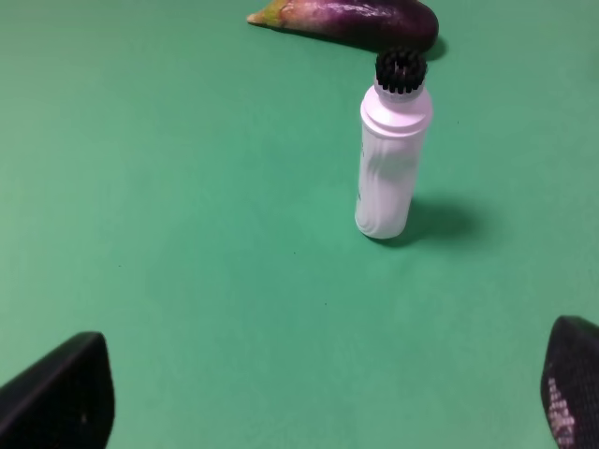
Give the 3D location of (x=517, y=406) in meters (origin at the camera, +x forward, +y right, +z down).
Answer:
(0.334, 0.127, 0.107)

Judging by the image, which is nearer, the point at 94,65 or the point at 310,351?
the point at 310,351

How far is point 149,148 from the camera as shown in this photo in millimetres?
456

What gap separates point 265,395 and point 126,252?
0.146m

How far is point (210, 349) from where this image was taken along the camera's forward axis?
36.3 centimetres

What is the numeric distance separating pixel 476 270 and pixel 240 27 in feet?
0.996

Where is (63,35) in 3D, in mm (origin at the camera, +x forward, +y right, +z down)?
(523, -214, -170)

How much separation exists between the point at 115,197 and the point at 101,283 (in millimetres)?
72

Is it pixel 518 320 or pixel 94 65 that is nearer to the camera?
pixel 518 320

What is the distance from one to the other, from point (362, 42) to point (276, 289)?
0.237 meters

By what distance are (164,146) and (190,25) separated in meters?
0.137

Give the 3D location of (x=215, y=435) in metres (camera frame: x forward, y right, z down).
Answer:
(0.330, -0.048, 0.123)

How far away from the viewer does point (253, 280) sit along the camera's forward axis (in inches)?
15.44

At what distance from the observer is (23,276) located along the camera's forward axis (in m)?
0.399

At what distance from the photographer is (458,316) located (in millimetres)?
371

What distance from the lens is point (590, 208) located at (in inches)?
16.44

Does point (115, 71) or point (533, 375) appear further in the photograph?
point (115, 71)

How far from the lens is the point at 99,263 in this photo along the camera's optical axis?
0.403 metres

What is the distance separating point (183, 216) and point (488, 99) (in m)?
0.266

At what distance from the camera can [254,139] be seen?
45.8 centimetres

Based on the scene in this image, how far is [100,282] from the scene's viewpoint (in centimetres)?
39.4
